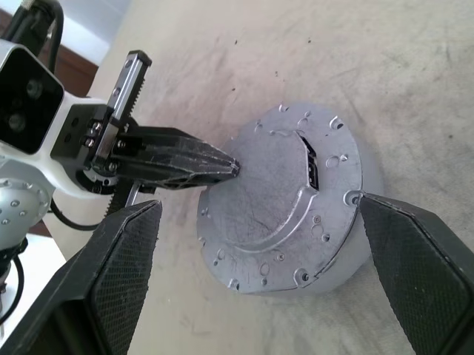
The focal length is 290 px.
The length of the grey round metal lid @ (274, 225) is about 9.1 cm.
The distance from the camera to the grey round metal lid @ (274, 225) comes out to 12.2 cm.
